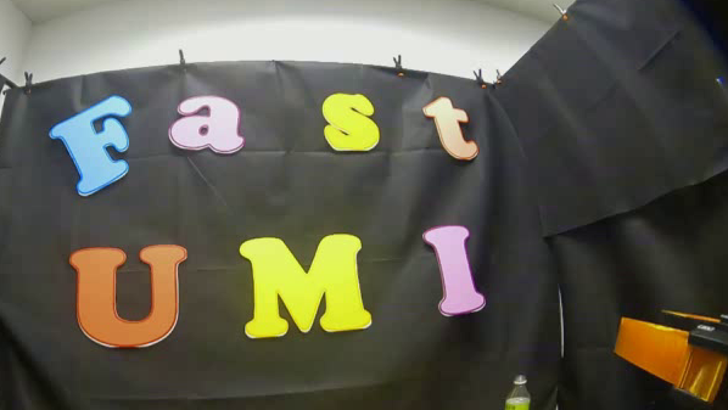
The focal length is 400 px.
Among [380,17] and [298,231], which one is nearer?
[298,231]

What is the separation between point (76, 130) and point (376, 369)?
3.996 feet

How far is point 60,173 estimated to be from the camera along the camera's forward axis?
890mm

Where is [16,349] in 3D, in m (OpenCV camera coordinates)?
(-0.903, 0.421, 0.656)

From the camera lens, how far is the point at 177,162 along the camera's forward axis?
1.03 meters

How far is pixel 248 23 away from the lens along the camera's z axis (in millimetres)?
1936

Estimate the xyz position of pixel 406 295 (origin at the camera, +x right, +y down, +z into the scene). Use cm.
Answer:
(13.0, 28.1, 110.1)

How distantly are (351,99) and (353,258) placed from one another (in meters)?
0.63

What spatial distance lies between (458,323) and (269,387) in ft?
1.98

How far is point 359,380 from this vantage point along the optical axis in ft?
3.19

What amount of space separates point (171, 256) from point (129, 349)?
0.31 metres

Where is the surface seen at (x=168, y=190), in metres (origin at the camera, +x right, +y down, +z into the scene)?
(-0.537, -0.060, 0.993)

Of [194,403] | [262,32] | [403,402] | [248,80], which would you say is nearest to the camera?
[194,403]

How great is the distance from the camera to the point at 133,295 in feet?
2.78

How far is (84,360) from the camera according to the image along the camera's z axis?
72.7 centimetres

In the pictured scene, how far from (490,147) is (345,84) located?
1.892 feet

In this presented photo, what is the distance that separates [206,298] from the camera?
91.6cm

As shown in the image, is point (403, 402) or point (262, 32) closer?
point (403, 402)

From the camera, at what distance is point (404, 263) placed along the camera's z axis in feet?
3.76

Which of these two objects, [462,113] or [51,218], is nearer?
[51,218]

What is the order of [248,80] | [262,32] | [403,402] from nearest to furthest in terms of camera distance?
[403,402], [248,80], [262,32]

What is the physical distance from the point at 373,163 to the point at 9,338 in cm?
125.1

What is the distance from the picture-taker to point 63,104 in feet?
3.23
